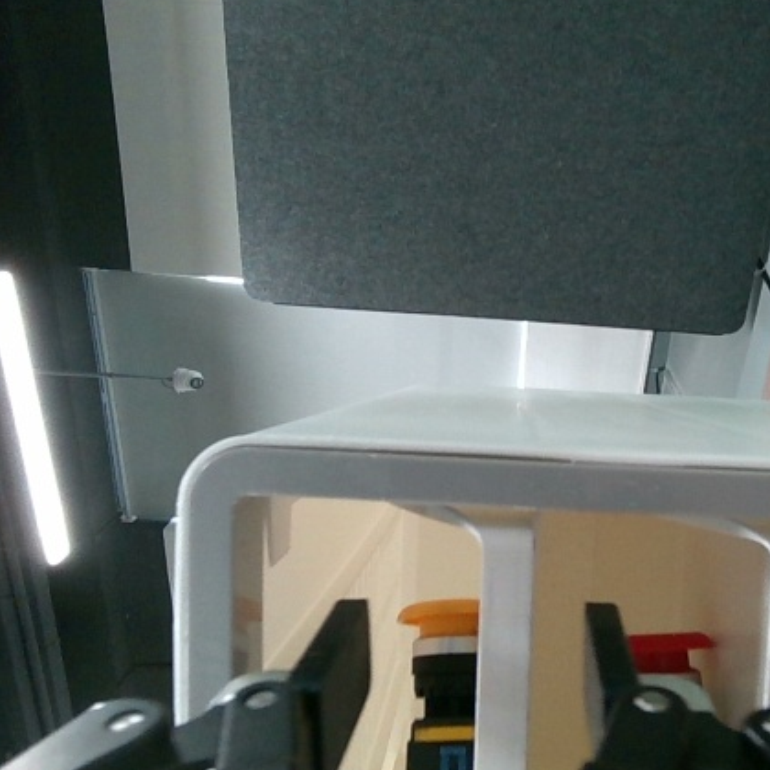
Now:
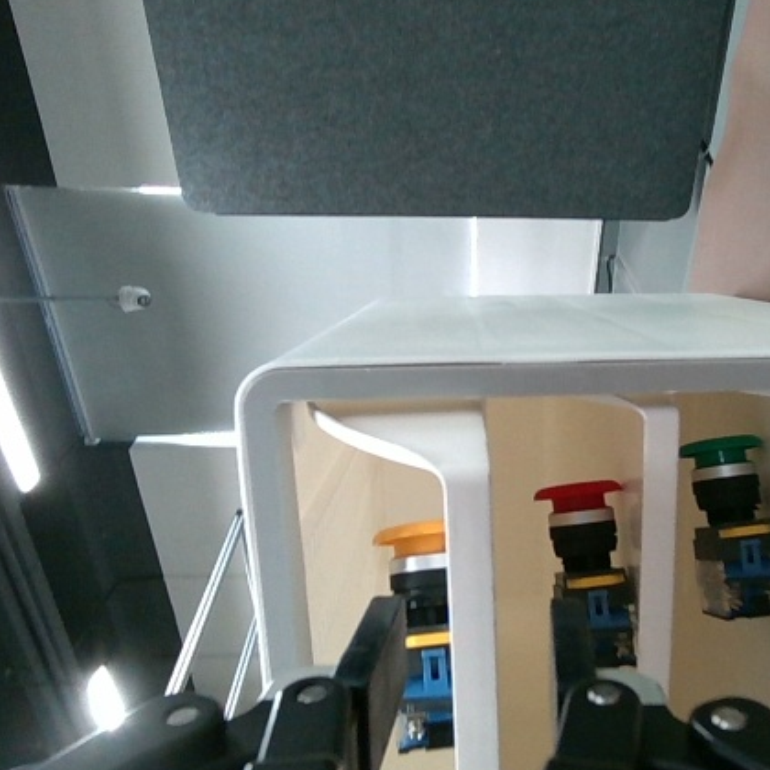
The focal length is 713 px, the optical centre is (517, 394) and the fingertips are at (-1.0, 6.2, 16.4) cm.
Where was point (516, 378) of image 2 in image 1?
[587, 484]
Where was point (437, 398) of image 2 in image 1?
[474, 506]
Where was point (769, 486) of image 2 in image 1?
out of view
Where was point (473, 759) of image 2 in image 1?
out of view
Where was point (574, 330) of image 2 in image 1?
[659, 428]
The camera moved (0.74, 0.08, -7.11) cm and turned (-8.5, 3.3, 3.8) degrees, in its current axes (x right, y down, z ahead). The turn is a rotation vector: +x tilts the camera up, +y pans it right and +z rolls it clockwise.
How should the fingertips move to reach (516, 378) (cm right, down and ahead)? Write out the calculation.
In image 1: (587, 484)
Lens distortion: small
Without the rotation = (587, 484) rotated by (8.5, -3.3, -3.8) degrees = (548, 374)
Parallax in x = 548 − 516 = 32 px
Pixels from centre = 548 − 517 = 31 px
Depth = (focal length × move right − pixels from centre × move ahead) ÷ parallax = (713 × 0.74 − 31 × (-7.11)) ÷ 32 = (527.62 − (-220.41)) ÷ 32 = 748.03 ÷ 32 = 23.4 cm
Right of the camera = (x − centre x) × depth ÷ focal length = (516 − 517) × 23.4 ÷ 713 = 0.0 cm
Down from the camera = (y − centre y) × depth ÷ focal length = (378 − 394) × 23.4 ÷ 713 = -0.5 cm
Offset = (right, down, depth) − fingertips = (0.0, -0.5, 23.4) − (-1.0, 6.2, 16.4) = (1.0, -6.7, 7.0) cm
If I closed now, would that point be between the fingertips? no
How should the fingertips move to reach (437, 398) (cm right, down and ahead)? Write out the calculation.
In image 1: (474, 506)
Lens distortion: small
Without the rotation = (474, 506) rotated by (8.5, -3.3, -3.8) degrees = (437, 404)
Parallax in y = 404 − 398 = 6 px, too small to triangulate
Estimated depth ≈ 22.7 cm
Right of the camera = (x − centre x) × depth ÷ focal length = (437 − 517) × 22.7 ÷ 713 = -2.5 cm
Down from the camera = (y − centre y) × depth ÷ focal length = (398 − 394) × 22.7 ÷ 713 = 0.1 cm
Offset = (right, down, depth) − fingertips = (-2.5, 0.1, 22.7) − (-1.0, 6.2, 16.4) = (-1.5, -6.1, 6.3) cm
If I closed now, would that point be between the fingertips? no
